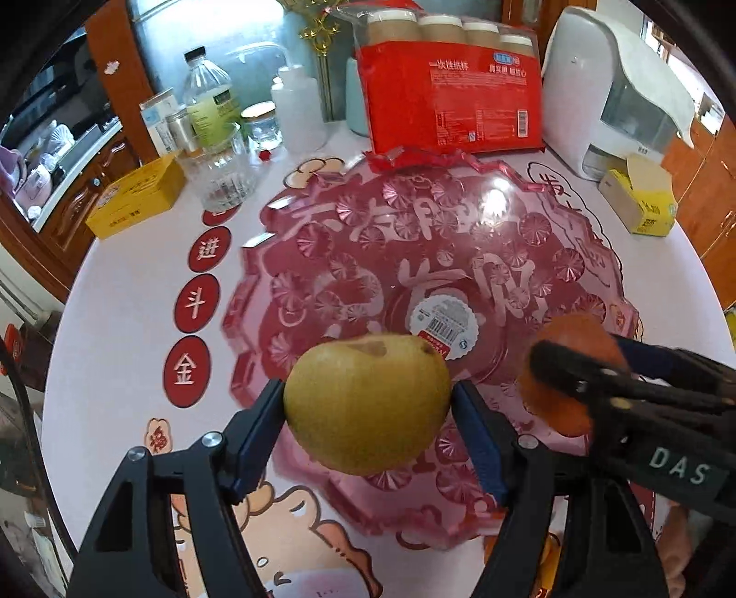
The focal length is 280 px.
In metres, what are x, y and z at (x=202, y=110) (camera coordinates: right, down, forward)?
(-0.219, -0.270, 0.258)

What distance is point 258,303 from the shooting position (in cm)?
15.9

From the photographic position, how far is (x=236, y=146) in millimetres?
255

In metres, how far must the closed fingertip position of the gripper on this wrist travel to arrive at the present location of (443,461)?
0.091

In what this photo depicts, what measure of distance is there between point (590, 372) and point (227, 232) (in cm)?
32.5

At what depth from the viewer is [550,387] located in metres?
0.102

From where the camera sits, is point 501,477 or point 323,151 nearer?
point 501,477

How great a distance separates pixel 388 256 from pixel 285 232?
0.092 meters

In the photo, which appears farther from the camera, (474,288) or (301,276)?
(474,288)

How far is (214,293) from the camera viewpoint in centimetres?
23.8

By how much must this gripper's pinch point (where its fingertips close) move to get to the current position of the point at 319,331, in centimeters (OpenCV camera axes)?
(-3.2, -2.1, 5.9)

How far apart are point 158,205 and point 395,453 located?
0.419 m

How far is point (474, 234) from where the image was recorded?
0.766ft

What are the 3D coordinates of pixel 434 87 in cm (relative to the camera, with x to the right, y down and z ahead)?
(7.4, -24.3, 22.9)

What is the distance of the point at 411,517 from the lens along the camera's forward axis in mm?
150

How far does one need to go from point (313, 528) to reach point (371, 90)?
0.396 metres

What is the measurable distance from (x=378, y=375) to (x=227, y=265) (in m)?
0.221

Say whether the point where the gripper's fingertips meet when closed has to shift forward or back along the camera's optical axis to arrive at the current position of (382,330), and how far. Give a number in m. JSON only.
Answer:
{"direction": "forward", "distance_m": 0.082}

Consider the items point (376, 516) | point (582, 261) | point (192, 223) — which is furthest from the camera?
point (192, 223)

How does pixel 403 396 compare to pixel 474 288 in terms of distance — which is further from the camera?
pixel 474 288

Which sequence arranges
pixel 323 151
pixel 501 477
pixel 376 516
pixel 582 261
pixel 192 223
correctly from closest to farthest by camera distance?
pixel 501 477, pixel 376 516, pixel 582 261, pixel 192 223, pixel 323 151

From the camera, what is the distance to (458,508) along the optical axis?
150mm

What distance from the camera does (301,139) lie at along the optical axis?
1.069 feet

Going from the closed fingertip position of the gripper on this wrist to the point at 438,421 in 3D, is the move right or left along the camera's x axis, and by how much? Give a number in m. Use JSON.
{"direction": "right", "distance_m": 0.028}

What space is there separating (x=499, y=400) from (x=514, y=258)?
0.123 m

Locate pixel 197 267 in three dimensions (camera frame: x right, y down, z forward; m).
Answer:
(-0.175, -0.046, 0.255)

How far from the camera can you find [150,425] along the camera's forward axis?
179 mm
